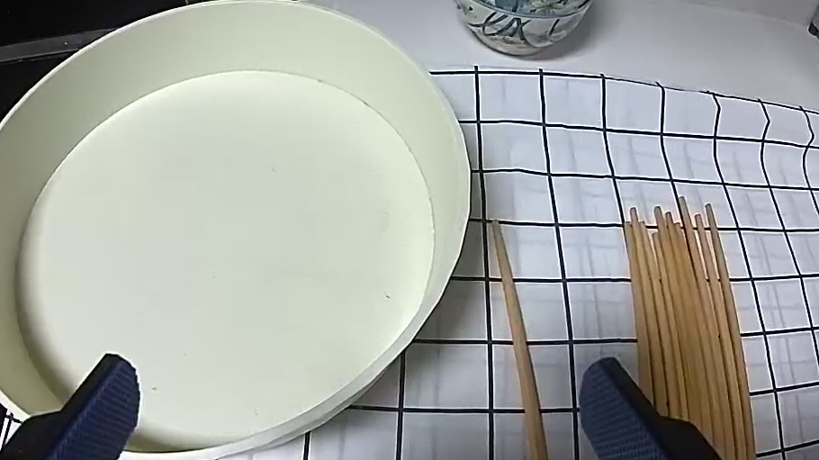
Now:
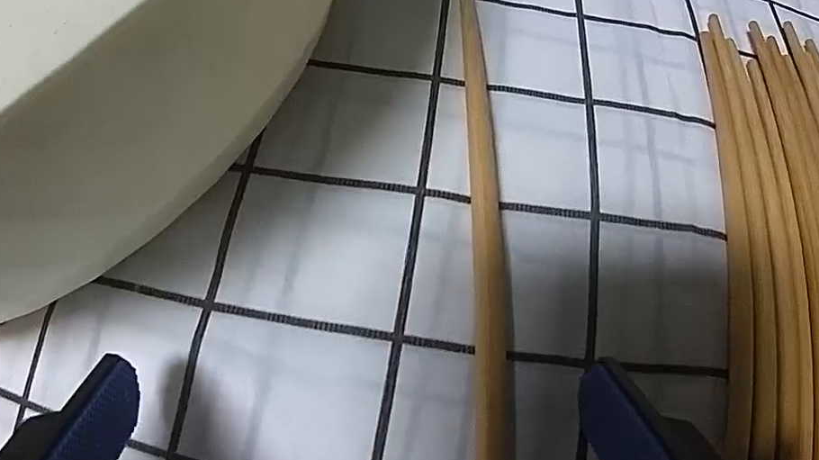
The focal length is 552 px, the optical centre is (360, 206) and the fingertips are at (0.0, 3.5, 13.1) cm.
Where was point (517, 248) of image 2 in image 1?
[536, 362]
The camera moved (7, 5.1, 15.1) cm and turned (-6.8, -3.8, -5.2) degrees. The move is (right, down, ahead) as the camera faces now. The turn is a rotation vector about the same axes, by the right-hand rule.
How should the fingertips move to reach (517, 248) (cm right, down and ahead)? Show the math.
Match in image 1: (536, 362)
Lens distortion: too large to triangulate
Depth by eye: about 13.6 cm
Right of the camera = (x - centre x) * depth / focal length = (517 - 360) * 13.6 / 552 = 3.9 cm
Down from the camera = (y - centre y) * depth / focal length = (248 - 206) * 13.6 / 552 = 1.0 cm
Offset = (right, down, depth) - fingertips = (3.9, 1.0, 13.6) - (0.0, 3.5, 13.1) = (3.9, -2.5, 0.5) cm
Would closing now pinch that exact spot? no
